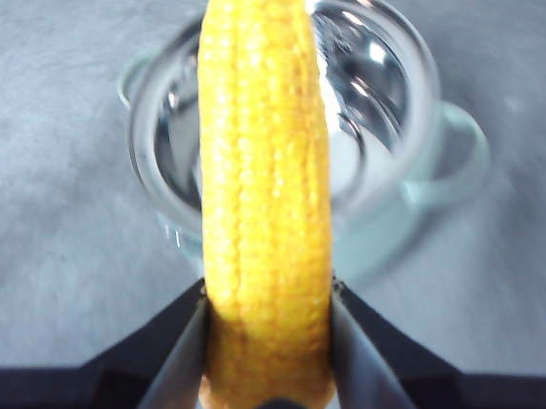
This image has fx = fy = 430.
Operator: Tell me the distance from the viewpoint to the open pot @ (x=382, y=140). Tell me briefly.
Robot: It's 407 mm away.
Operator: From the camera, how far is the spot at (x=449, y=77)? Tell me briefly.
Robot: Maybe 459 mm.
Operator: Who's farther from the camera here, the spot at (x=370, y=19) or the spot at (x=293, y=57)? Tell me briefly.
Robot: The spot at (x=370, y=19) is the farther one.
Operator: depth from camera for the yellow corn @ (x=265, y=189)
Tell me briefly.
Robot: 105 mm or so.
